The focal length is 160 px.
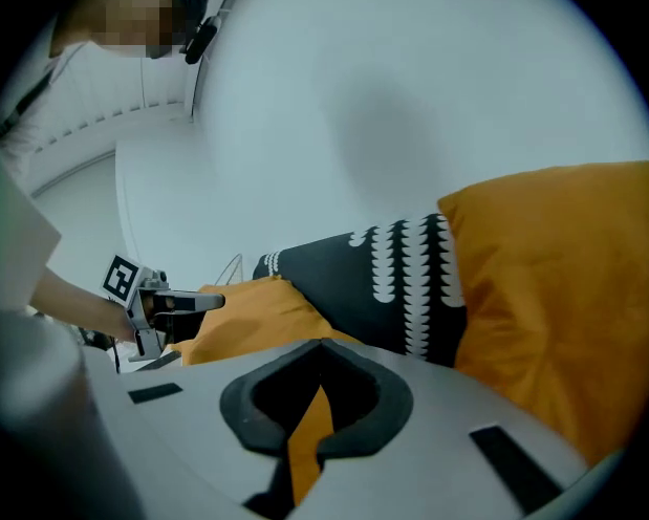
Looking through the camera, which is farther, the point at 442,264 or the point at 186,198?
the point at 186,198

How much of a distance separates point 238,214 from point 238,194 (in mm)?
146

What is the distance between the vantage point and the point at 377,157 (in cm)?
29.3

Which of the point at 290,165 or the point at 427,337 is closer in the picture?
the point at 427,337

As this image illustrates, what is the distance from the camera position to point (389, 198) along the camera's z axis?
315 mm

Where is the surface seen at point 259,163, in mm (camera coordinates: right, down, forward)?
(-293, -438, 618)

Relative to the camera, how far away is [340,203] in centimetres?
41.3

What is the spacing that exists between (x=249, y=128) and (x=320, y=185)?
554 mm

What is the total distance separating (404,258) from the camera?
26.5cm

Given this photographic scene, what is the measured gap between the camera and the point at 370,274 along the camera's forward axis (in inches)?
12.67

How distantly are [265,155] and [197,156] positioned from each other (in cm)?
142.9

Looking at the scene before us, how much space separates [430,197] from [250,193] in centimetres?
81.8

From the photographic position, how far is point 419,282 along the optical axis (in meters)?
0.243

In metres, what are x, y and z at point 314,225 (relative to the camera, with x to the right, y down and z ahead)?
(-0.035, -0.114, 0.518)

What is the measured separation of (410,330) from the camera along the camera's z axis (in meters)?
0.264

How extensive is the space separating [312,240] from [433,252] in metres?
0.388

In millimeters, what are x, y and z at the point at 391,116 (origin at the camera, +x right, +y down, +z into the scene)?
(133, -282, 234)

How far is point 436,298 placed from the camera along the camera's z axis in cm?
22.3

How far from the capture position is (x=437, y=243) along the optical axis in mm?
221

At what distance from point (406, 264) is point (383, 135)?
0.867 feet

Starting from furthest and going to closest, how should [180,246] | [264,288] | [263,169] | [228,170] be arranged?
1. [180,246]
2. [228,170]
3. [263,169]
4. [264,288]

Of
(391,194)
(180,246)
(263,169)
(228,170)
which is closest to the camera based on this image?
(391,194)

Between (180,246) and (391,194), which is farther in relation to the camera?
(180,246)
